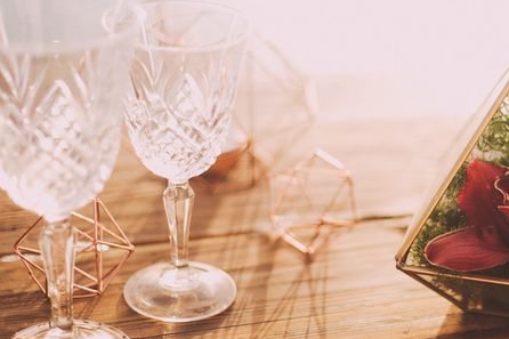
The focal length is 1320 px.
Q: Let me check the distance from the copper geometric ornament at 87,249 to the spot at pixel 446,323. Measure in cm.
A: 20.4 centimeters
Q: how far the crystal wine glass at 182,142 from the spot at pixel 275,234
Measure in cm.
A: 13.1 centimeters
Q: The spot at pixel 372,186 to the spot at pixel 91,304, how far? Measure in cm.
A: 23.0 centimeters
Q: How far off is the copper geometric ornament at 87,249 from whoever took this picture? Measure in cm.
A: 73.5 centimeters
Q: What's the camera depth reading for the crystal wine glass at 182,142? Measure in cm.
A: 68.6 centimeters
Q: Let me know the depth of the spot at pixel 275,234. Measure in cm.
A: 79.7 centimeters
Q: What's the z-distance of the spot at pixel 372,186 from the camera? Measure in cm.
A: 87.3 centimeters
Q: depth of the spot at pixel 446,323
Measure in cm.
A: 71.6 centimeters
